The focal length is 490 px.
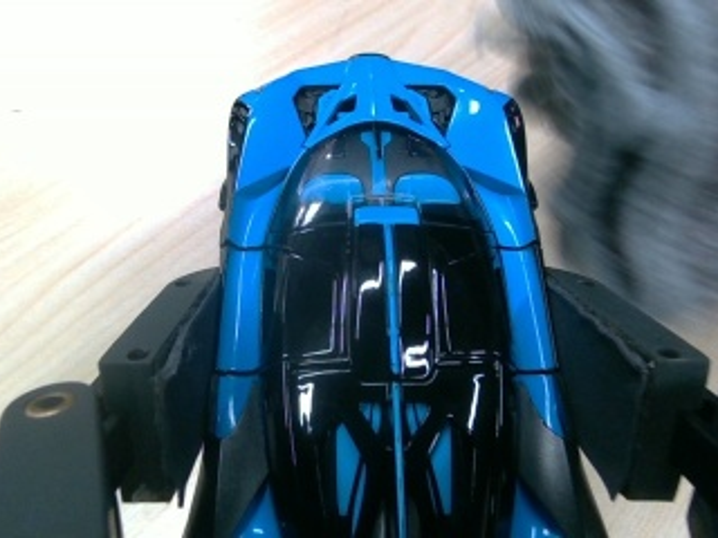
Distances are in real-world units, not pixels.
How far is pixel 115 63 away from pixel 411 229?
0.785ft

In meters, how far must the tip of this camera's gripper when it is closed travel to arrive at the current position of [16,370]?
0.14

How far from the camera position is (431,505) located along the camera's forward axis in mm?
65

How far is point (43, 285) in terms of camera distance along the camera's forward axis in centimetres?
18.0

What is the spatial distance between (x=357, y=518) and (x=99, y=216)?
0.18 meters

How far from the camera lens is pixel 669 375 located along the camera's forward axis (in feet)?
0.21

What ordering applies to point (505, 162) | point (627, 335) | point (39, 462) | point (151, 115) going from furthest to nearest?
point (151, 115)
point (505, 162)
point (627, 335)
point (39, 462)

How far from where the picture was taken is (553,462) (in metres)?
0.07

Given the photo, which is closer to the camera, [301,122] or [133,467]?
[133,467]

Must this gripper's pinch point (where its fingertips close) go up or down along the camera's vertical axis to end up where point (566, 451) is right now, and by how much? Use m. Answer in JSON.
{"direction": "down", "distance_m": 0.020}

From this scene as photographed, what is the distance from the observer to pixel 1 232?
0.19 metres

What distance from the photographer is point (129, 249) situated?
0.19 metres

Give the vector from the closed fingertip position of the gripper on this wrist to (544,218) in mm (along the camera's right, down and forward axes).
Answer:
(76, -29, 99)

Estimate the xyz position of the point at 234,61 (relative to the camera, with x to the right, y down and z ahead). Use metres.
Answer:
(-0.066, -0.111, 0.255)

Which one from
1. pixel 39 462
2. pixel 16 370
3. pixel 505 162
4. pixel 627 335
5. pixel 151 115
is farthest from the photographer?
pixel 151 115

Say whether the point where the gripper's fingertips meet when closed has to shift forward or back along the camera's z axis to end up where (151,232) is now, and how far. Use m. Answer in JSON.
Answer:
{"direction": "forward", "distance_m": 0.082}

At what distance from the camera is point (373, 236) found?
7.8 cm

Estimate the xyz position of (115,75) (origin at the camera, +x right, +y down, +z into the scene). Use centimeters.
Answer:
(-12.6, -10.0, 24.4)

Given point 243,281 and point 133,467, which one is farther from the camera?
point 243,281

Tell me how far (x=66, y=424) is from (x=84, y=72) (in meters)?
0.25

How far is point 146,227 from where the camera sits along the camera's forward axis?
19.7 cm

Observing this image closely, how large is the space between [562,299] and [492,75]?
0.697 ft

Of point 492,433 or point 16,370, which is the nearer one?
point 492,433

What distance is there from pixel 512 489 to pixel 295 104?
81 millimetres

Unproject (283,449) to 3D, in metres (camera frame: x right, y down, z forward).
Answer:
(-0.011, 0.026, 0.068)

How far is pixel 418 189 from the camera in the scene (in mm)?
89

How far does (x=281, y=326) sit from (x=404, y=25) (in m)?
0.26
